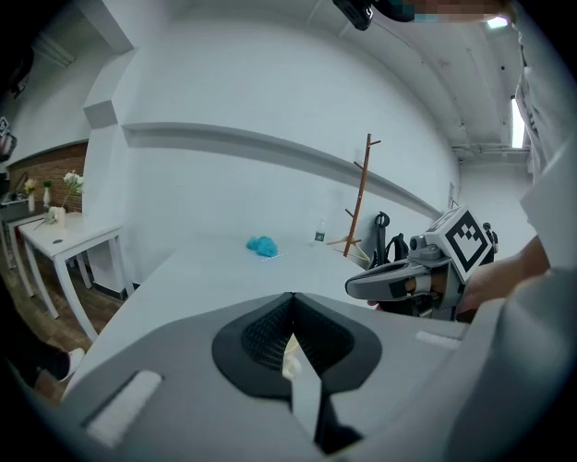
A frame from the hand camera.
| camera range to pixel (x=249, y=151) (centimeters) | 91.2 |
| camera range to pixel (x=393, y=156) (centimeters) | 112.0 |
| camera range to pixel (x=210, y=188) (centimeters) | 90.0 |
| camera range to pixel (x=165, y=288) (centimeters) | 32.0 |
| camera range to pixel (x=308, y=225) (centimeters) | 117.7 |
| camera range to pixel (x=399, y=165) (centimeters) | 116.7 |
